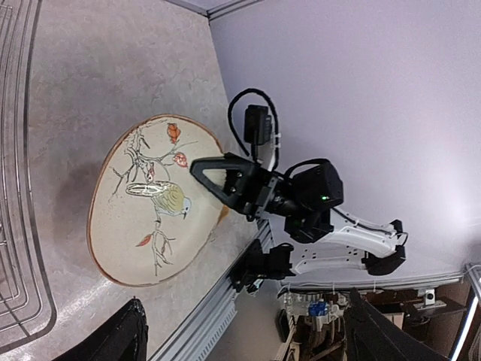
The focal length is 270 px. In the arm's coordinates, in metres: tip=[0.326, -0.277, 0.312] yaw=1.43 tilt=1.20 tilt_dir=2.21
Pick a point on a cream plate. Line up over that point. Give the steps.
Cream plate: at (152, 217)
Spot straight below the gripper: (21, 258)
Gap right in the image ≈ 0.107 m
Gap up in the image ≈ 0.061 m
Image right, in the arm's axes = (cos(yaw), sin(yaw)) = (cos(1.43), sin(1.43)) = (0.140, 0.990)
Image up, in the arm's axes = (-sin(yaw), cos(yaw)) = (-0.990, 0.140)
Move = gap right × image right + gap up × image up = 0.107 × (0.140, 0.990) + 0.061 × (-0.990, 0.140) = (-0.045, 0.114) m
New position = tip + move = (0.326, -0.277) + (-0.045, 0.114) = (0.281, -0.163) m
Distance to move = √((-0.045)² + 0.114²) = 0.123 m
Lined up to begin with (within 0.02 m)? 0.123 ≥ 0.02, so no
